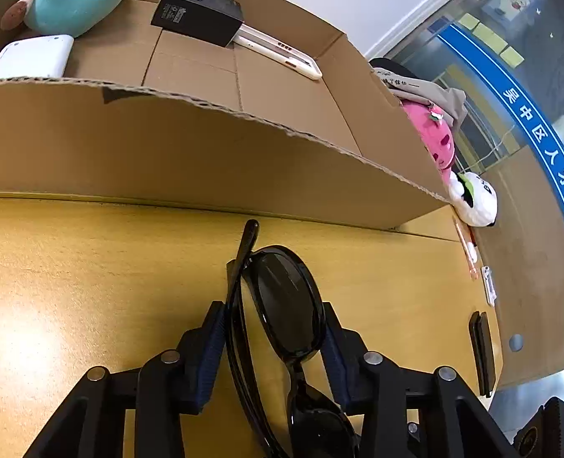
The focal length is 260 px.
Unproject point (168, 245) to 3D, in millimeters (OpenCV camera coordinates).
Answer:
(-59, 8, 125)

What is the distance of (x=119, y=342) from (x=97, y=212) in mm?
66

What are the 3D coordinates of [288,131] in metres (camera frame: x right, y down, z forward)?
(0.002, -0.034, 0.085)

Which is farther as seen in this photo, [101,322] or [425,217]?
[425,217]

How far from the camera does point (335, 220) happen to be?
20.3cm

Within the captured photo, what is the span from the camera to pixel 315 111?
287mm

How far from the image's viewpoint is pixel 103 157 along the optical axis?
78 millimetres

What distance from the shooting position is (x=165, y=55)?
18.2cm

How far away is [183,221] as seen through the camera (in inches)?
5.36

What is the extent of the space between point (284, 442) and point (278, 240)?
0.129 metres

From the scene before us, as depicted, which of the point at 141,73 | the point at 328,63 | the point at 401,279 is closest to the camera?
the point at 141,73

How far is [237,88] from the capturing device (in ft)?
0.715

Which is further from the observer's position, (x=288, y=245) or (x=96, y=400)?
(x=288, y=245)

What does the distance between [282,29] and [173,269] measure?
0.401 meters

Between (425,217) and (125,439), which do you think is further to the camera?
(425,217)

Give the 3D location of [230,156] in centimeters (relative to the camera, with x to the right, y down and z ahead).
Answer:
(-2.0, -2.9, 9.6)

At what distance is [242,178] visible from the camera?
0.116m

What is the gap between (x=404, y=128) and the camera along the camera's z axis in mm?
256

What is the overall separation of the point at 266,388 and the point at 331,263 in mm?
104

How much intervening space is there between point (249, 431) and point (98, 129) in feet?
0.489

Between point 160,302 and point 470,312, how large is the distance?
50.0 centimetres

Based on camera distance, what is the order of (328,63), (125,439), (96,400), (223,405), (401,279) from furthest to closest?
(328,63)
(401,279)
(223,405)
(125,439)
(96,400)

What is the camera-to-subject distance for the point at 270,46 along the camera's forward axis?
30.8 centimetres
